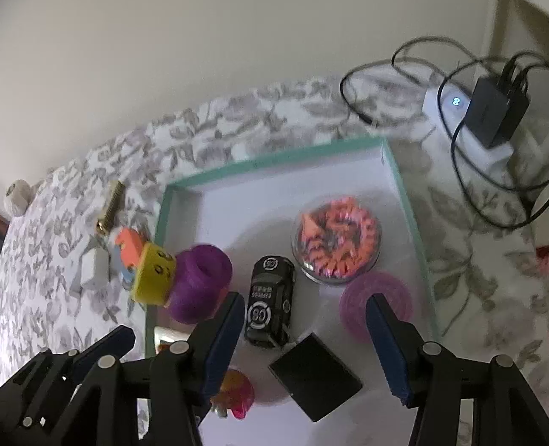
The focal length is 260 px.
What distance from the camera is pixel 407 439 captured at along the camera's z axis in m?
0.12

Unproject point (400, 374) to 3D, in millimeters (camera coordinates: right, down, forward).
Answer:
(38, 48, 65)

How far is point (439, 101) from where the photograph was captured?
0.691ft

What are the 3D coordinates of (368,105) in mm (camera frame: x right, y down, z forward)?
(109, -143, 277)

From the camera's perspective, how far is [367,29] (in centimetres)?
28.4

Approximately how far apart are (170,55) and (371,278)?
0.43 meters

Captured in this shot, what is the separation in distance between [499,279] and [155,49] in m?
0.53

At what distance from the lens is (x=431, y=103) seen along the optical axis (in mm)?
227

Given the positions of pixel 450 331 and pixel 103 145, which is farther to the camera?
pixel 103 145

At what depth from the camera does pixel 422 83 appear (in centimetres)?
27.0

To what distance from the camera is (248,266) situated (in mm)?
225

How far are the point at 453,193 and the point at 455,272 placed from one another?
0.08 metres

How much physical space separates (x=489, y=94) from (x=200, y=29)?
1.241ft

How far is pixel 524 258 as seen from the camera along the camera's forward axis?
15.0cm

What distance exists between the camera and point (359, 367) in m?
0.16

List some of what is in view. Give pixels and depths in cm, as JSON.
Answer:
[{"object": "car", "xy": [268, 307], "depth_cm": 17.6}, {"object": "crowded tray", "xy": [396, 185], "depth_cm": 19.8}]

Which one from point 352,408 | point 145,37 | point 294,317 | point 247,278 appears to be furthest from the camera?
point 145,37

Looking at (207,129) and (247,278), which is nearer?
(247,278)
